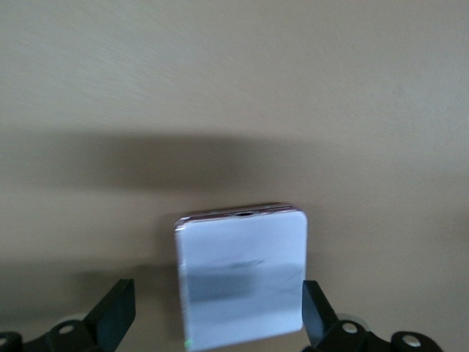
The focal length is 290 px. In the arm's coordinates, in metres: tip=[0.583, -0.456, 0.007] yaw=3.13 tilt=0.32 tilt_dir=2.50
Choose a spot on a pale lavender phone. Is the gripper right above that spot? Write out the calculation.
Pale lavender phone: pixel (242, 281)
Where the gripper would land: (218, 286)
Error right in the image ≈ 0.012 m
Error up in the image ≈ 0.005 m
Image right, in the arm's axes = (cos(yaw), sin(yaw)) = (cos(3.13), sin(3.13)) = (-1.000, 0.012)
Image up, in the arm's axes = (-sin(yaw), cos(yaw)) = (-0.012, -1.000)
Move = error right × image right + error up × image up = 0.012 × (-1.000, 0.012) + 0.005 × (-0.012, -1.000) = (-0.012, -0.005) m
Goal = tip + move = (0.583, -0.456) + (-0.012, -0.005) = (0.571, -0.461) m
Length of the move = √((-0.012)² + (-0.005)²) = 0.013 m
Lined up (within 0.02 m)? 0.013 < 0.02, so yes
